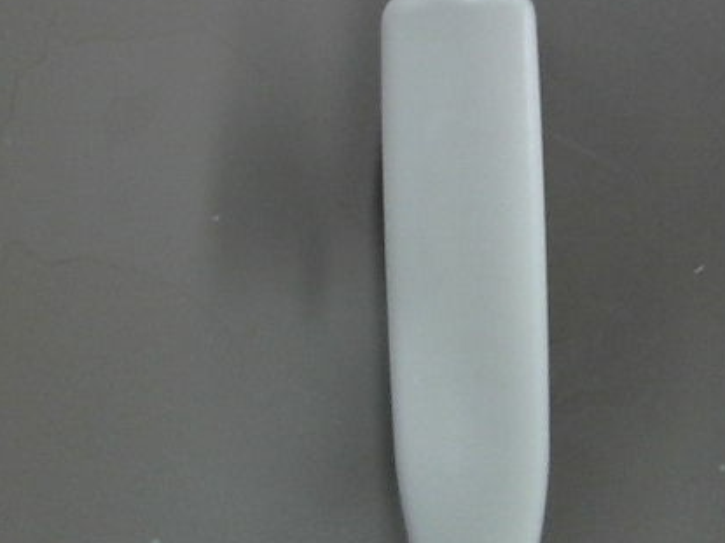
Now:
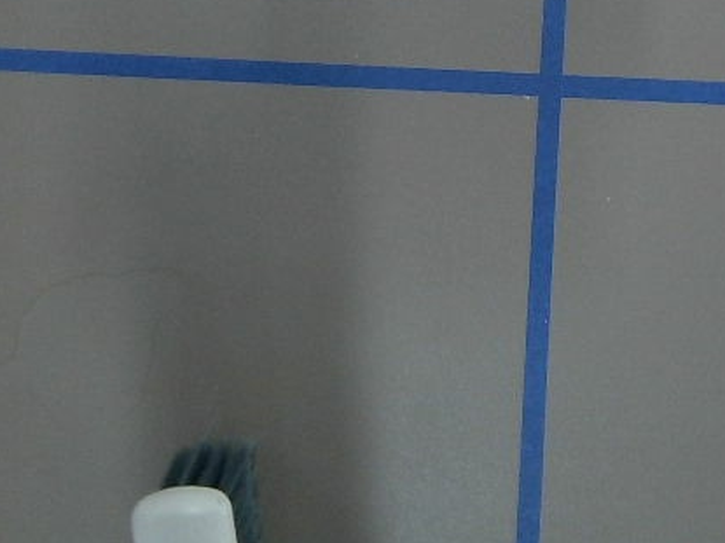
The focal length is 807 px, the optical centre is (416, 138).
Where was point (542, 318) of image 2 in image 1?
out of view
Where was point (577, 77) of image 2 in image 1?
out of view
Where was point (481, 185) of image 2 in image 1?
out of view
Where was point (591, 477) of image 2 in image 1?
out of view
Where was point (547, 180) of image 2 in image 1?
out of view
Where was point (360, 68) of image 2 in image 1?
out of view
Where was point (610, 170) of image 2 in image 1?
out of view
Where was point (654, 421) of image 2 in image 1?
out of view
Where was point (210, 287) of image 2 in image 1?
out of view
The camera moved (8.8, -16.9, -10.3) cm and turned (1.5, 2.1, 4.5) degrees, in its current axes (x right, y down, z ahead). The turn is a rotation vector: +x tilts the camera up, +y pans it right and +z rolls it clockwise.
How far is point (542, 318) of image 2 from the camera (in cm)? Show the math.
Match in image 1: out of view, so can't triangulate
Depth ≈ 35.0 cm
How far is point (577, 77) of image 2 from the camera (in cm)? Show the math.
Match in image 1: out of view, so can't triangulate
Depth ≈ 35.1 cm
